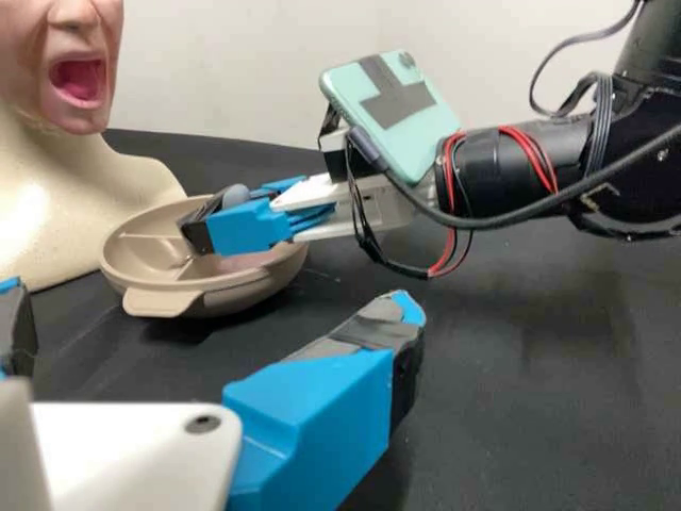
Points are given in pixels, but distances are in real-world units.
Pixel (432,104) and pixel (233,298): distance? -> 19.6 cm
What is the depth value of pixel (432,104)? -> 30.6 cm
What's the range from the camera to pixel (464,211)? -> 26.6 cm
